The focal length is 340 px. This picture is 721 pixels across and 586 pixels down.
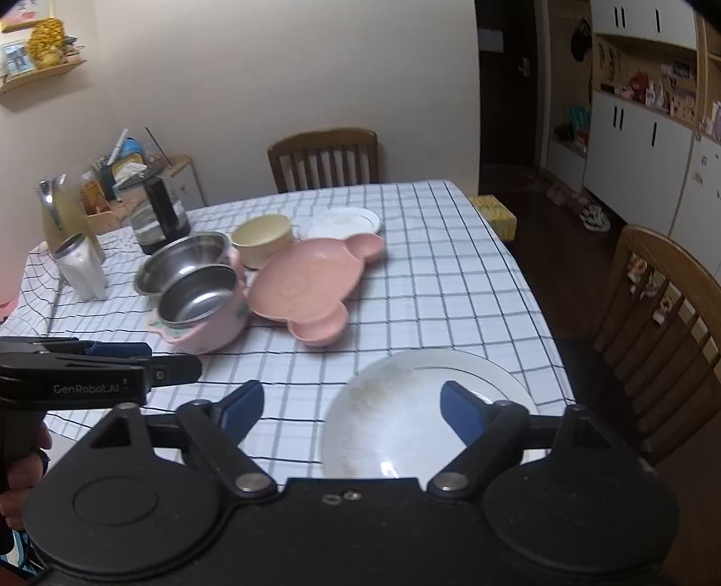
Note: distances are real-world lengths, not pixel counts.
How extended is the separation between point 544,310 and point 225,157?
162.3cm

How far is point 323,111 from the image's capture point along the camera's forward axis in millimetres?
1206

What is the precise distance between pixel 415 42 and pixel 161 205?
112.2 cm

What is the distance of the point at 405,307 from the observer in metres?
0.45

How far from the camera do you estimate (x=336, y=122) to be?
1238mm

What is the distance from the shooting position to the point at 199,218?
2.542 feet

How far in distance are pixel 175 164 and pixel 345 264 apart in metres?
1.22

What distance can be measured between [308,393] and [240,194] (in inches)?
52.69

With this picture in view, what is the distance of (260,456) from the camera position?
306 millimetres

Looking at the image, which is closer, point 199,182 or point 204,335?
point 204,335

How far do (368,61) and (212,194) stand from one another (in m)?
0.92

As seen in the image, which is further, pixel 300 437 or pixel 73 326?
pixel 73 326

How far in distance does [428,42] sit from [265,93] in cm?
69.2

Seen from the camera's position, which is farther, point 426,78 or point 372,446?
point 426,78

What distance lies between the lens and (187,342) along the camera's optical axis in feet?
1.20

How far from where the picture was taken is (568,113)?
7.186ft

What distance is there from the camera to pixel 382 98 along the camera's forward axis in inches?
46.05

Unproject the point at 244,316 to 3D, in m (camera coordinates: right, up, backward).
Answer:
(-0.147, -0.012, -0.430)

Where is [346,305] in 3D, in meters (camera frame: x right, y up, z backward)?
(-0.011, 0.002, -0.466)

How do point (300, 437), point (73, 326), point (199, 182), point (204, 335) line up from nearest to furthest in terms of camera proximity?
point (300, 437) → point (204, 335) → point (73, 326) → point (199, 182)

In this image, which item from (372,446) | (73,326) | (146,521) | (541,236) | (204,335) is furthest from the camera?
(541,236)

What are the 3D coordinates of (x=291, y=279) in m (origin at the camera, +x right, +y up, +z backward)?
(-0.100, 0.044, -0.521)

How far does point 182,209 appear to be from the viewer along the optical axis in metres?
0.71
